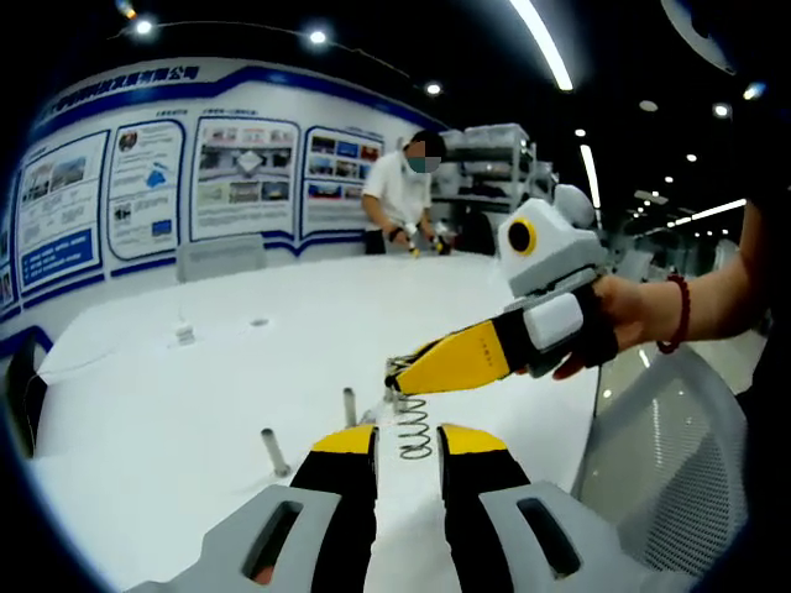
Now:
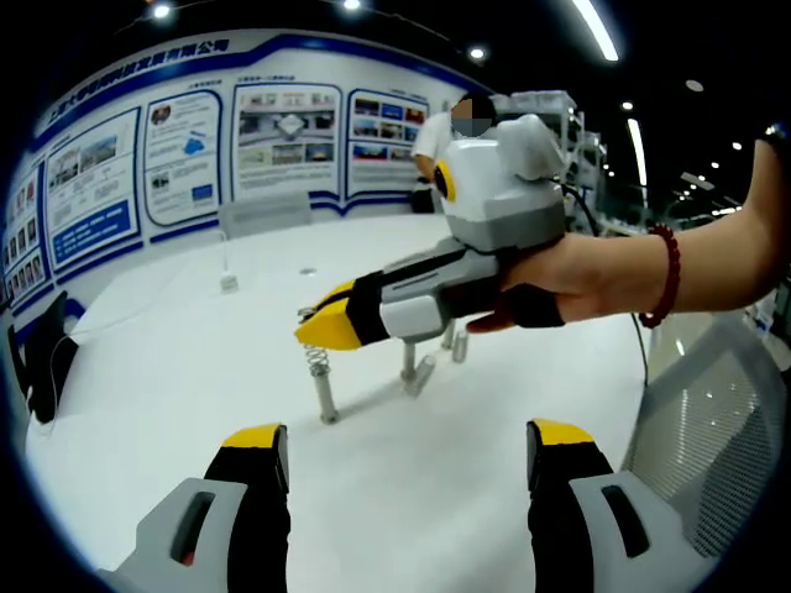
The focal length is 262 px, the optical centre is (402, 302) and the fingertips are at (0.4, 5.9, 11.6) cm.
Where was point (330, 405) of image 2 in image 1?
[281, 461]
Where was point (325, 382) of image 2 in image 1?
[273, 442]
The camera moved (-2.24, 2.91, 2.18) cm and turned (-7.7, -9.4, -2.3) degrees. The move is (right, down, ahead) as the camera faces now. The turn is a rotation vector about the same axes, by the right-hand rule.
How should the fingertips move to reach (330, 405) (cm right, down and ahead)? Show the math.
Same point in image 1: (281, 461)
Lens distortion: too large to triangulate
Estimated depth ≈ 20.0 cm
Right of the camera ≈ -5.9 cm
Down from the camera ≈ 8.6 cm
Offset = (right, down, depth) − fingertips = (-5.9, 8.6, 20.0) − (0.4, 5.9, 11.6) = (-6.3, 2.7, 8.4) cm
Between the fingers? no
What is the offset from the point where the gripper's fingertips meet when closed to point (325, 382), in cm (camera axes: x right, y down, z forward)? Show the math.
Same point in image 1: (273, 442)
Lens distortion: too large to triangulate
Estimated depth ≈ 18.7 cm
Right of the camera ≈ -5.8 cm
Down from the camera ≈ 6.1 cm
Offset = (right, down, depth) − fingertips = (-5.8, 6.1, 18.7) − (0.4, 5.9, 11.6) = (-6.2, 0.2, 7.1) cm
Between the fingers? no
